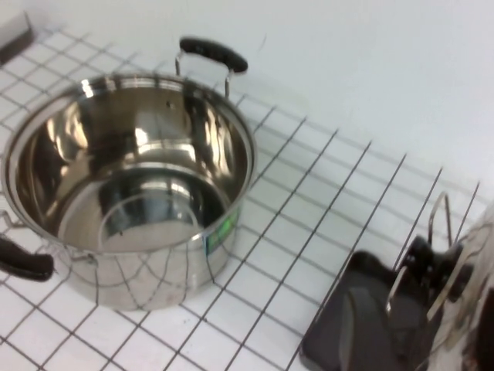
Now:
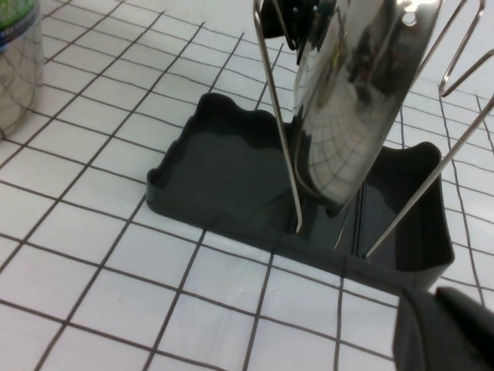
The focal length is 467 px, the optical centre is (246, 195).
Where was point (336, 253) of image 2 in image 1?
out of view
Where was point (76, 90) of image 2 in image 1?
[261, 231]
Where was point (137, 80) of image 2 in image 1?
[306, 219]
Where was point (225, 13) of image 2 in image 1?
[390, 139]
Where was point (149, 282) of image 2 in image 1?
out of view
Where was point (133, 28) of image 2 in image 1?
[308, 153]
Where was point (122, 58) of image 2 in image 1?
[297, 192]
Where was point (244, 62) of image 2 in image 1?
[399, 195]
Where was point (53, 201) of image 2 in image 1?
[239, 345]
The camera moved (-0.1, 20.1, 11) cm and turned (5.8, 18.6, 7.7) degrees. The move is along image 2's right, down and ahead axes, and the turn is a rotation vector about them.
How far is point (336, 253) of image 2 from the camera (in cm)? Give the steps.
Same point in image 1: out of view, so can't triangulate
Estimated depth ~ 31.3 cm
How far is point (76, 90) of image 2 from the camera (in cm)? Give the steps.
Same point in image 1: (261, 231)
Lens distortion: small
With the camera's turn undone = (261, 231) rotated by (-5.8, -18.6, -7.7) degrees = (113, 290)
Disparity in y = 290 - 90 = 200 px
Pixels from centre = 290 - 195 = 95 px
Depth = (focal length * move down - pixels from centre * move ahead) / disparity = (467 * 20.1 - 95 * 11) / 200 = (9386.7 - 1045) / 200 = 8341.7 / 200 = 41.7 cm
